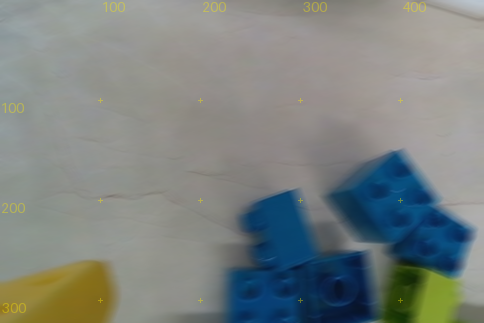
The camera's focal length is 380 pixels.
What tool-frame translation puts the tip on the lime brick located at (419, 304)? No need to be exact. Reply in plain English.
Measured from the fingertips in the gripper frame, the lime brick located at (419, 304) lies 2 inches to the right, 3 inches down and 2 inches forward.
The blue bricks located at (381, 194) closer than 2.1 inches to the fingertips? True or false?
false
